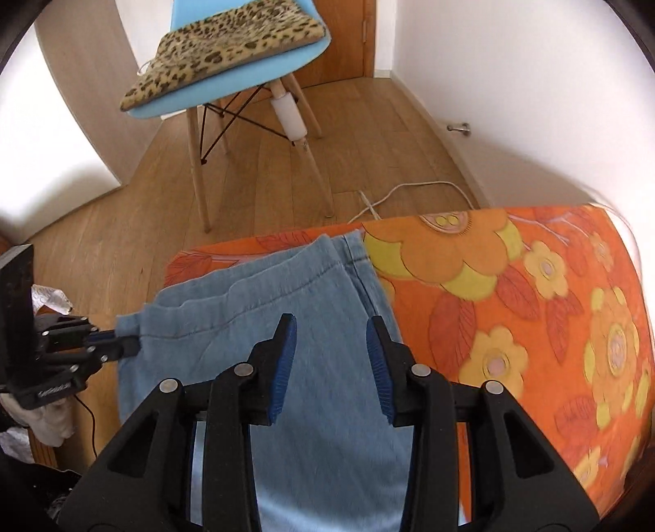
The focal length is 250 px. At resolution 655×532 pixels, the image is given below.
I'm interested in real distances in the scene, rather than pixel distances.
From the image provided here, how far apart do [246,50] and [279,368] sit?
0.42 m

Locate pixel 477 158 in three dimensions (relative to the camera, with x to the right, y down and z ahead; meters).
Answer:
(0.467, -0.321, 0.650)

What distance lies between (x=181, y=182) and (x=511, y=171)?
1079mm

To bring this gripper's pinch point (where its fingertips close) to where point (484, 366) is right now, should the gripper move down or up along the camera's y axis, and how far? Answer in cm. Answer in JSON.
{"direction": "down", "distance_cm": 4.6}

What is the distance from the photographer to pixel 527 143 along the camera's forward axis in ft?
1.38

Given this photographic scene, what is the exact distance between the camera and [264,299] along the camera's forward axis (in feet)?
0.60

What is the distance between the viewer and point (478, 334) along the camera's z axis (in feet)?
0.56

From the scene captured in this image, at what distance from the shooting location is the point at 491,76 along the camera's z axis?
0.45 meters

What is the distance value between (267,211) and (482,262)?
603 mm

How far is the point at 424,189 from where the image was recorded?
705 mm

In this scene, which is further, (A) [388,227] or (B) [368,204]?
(B) [368,204]

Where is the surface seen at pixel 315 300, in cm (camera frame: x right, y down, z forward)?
(-1.0, 2.9, 18.0)

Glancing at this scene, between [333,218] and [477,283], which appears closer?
[477,283]

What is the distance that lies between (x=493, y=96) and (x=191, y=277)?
79.9 centimetres

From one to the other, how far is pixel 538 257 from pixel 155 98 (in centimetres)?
59.4

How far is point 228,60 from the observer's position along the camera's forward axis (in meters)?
0.28

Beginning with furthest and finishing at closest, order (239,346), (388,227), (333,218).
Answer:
1. (333,218)
2. (388,227)
3. (239,346)

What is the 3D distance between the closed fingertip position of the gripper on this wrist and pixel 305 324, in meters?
0.05

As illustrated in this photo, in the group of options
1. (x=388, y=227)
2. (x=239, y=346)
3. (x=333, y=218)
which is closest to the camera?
(x=239, y=346)

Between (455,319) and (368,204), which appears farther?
(368,204)

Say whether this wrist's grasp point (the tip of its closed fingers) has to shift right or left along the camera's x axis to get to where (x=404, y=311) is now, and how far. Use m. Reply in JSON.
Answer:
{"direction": "right", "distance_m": 0.057}

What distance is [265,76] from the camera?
30.3 cm

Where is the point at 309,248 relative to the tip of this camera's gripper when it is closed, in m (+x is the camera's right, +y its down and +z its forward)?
(-0.017, -0.046, 0.070)

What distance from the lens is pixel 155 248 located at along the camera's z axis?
669mm

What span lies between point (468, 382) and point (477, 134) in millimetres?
753

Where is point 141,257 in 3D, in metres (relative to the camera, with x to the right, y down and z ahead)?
(-0.613, -0.009, 0.657)

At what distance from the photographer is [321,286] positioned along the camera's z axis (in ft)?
0.60
